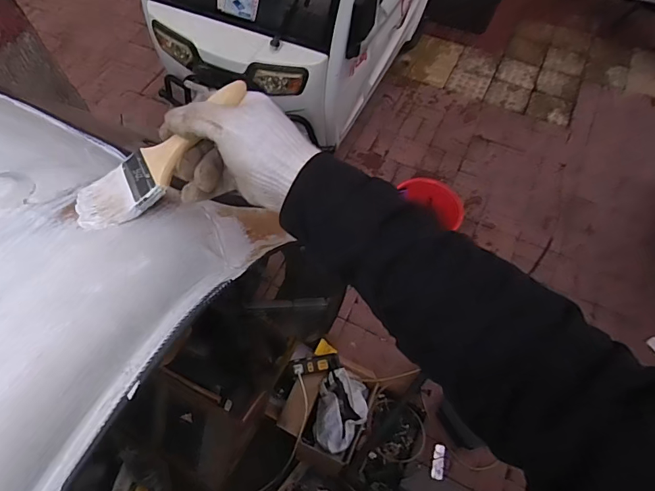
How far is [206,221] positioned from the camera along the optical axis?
441 millimetres

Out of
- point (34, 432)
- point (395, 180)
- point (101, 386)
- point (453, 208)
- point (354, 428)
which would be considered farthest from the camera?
point (395, 180)

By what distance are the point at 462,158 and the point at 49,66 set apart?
6.523 ft

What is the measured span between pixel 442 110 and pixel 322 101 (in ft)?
3.493

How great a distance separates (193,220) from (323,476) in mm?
1556

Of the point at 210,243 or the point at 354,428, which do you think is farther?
the point at 354,428

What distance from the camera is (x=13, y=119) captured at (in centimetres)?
44.5

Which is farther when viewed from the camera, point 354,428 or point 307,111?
point 307,111

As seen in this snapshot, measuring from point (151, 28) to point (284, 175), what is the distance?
1892 millimetres

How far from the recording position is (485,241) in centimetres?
222.6

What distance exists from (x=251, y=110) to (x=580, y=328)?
286 mm

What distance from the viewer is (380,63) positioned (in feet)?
7.053

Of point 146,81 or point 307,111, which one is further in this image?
point 146,81

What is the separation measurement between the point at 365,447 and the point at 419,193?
122.7 cm

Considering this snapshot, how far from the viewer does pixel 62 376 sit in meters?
0.305

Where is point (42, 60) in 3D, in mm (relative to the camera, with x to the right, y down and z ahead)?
(-988, -641, 1416)

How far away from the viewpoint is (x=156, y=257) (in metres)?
0.376

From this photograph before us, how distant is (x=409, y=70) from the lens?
2690 mm

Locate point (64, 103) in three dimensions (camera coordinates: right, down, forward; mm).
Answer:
(-998, -538, 1555)

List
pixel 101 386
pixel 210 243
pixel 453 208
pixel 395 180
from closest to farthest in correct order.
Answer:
pixel 101 386, pixel 210 243, pixel 453 208, pixel 395 180

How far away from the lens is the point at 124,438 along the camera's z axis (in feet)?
3.669

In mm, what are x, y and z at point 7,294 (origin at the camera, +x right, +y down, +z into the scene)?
(-241, 37, 306)

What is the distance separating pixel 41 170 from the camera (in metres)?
0.383
